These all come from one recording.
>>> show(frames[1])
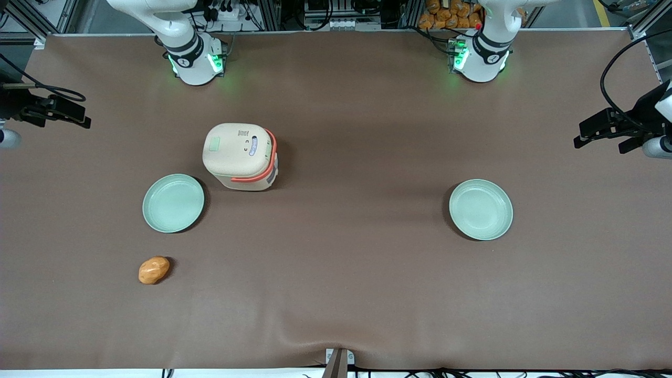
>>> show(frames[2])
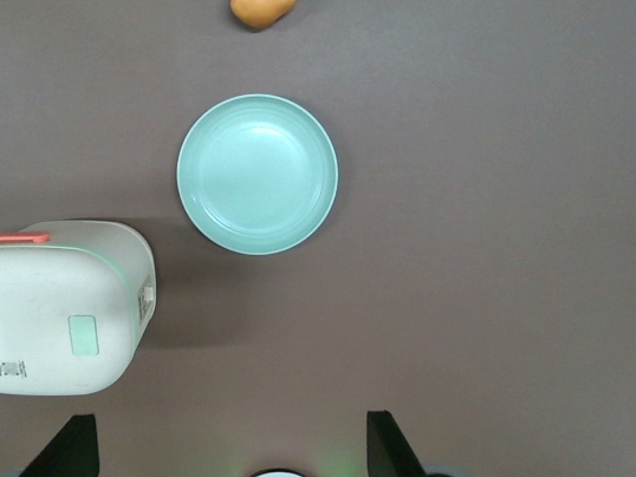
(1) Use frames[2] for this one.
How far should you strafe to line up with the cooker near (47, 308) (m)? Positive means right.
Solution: -0.205
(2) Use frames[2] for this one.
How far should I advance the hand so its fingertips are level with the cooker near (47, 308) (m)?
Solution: 0.286
